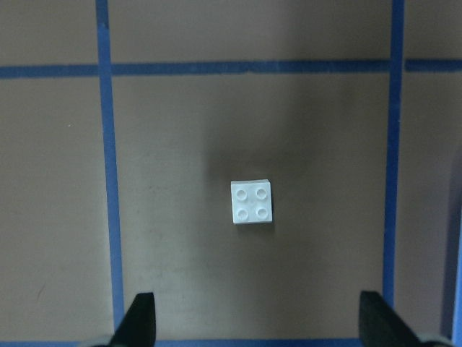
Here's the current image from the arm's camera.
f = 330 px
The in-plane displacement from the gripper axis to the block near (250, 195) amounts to 0.2cm right and 3.0cm up.
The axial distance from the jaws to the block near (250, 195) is 10.4cm.
